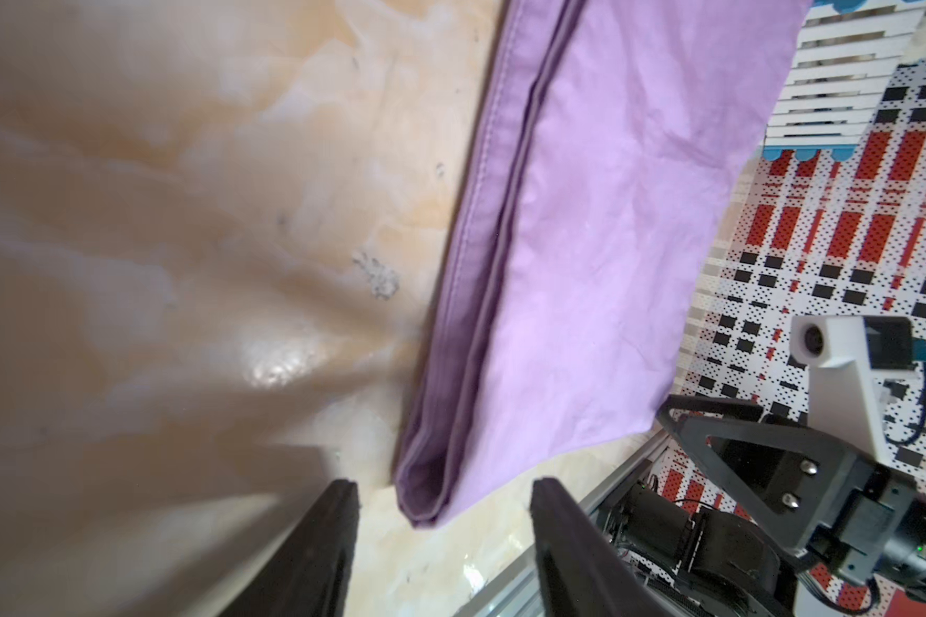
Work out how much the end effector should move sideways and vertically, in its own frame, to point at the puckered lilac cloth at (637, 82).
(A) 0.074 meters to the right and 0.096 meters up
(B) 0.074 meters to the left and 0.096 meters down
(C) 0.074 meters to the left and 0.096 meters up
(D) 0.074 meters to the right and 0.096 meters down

A

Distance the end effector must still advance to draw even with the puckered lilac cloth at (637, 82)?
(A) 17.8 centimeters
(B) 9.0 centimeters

B

